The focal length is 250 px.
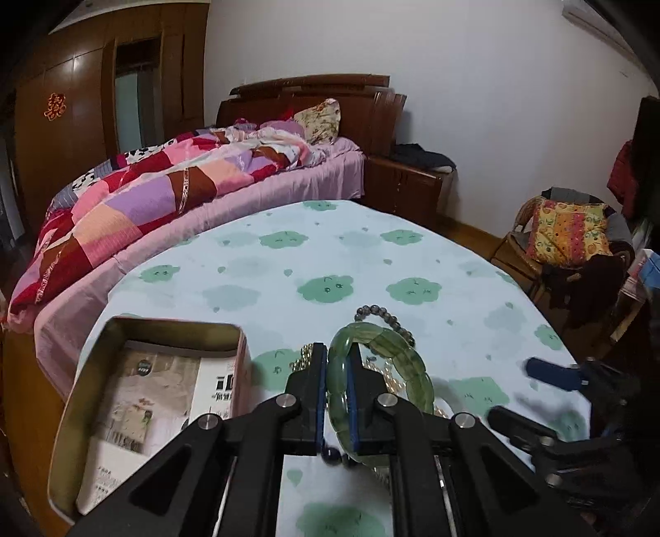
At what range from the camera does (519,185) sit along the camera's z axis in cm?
129.9

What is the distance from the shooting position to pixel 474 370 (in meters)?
0.21

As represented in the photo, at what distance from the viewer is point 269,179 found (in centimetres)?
107.2

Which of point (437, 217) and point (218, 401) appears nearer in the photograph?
point (218, 401)

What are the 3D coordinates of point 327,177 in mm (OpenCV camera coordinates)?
(-29, -578, 1283)

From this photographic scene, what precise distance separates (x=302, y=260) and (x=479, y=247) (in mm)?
1661

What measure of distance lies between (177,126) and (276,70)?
152.8cm

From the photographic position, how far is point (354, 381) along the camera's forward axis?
0.293ft

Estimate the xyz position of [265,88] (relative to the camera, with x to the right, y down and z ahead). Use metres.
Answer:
(-0.634, -1.857, 1.812)

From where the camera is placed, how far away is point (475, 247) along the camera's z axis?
1.58m

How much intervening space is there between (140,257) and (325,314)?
69.8 centimetres

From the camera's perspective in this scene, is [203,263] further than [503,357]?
Yes

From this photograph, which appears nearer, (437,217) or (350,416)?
(350,416)

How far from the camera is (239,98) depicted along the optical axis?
201.5 cm

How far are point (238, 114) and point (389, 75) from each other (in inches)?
60.40

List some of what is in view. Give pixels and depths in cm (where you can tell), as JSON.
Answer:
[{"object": "patchwork quilt", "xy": [165, 198], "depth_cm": 70.3}, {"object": "green jade bangle", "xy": [396, 364]}, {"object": "yellow cushion", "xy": [569, 235]}, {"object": "tin box", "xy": [123, 396]}]

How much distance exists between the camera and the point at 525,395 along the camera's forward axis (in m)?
0.18

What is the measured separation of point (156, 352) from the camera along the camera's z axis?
0.20 meters
